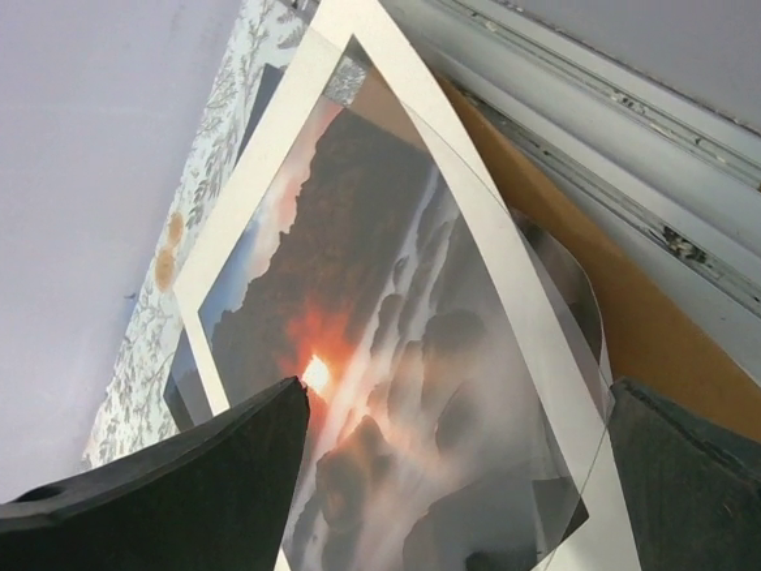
how far do I still have to push forward to be even with the scuffed pale metal rail at (x=747, y=248)
Give it in mm. Just the number.
Answer:
83
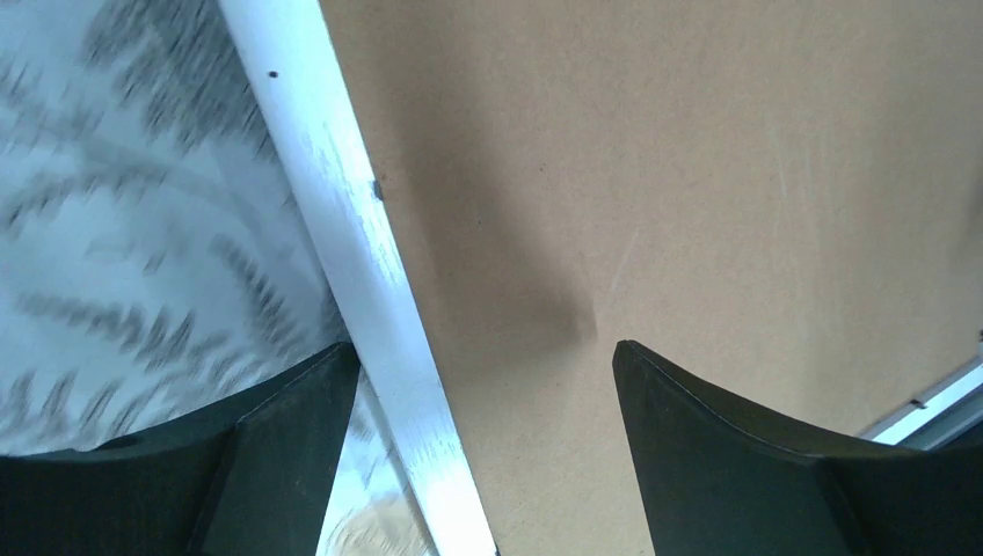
how far do I still have to push forward to be even with the board at (x=696, y=173)
Give it in mm. Just the number.
Answer:
68
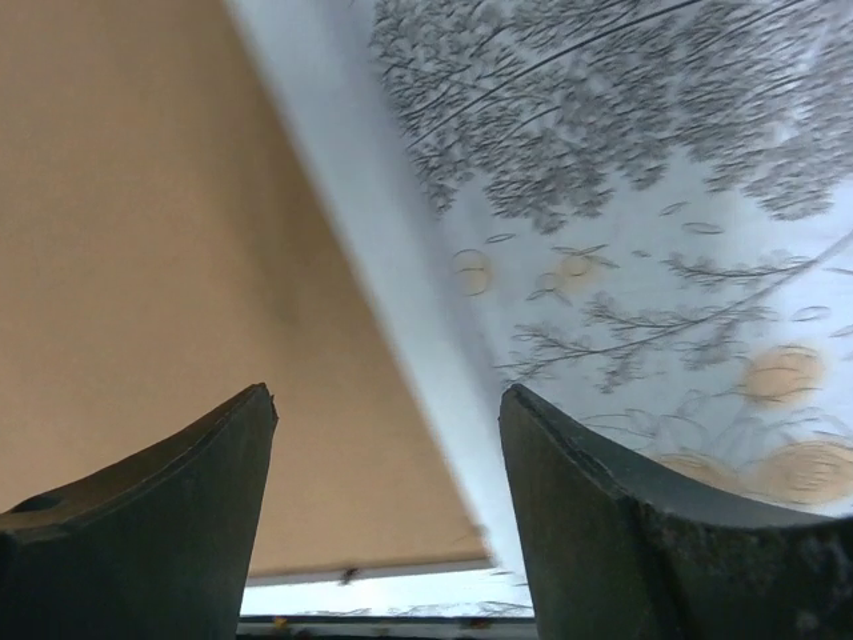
how far do I still have to push forward to be even with the board at (x=45, y=228)
Give it in mm. Just the number.
Answer:
74
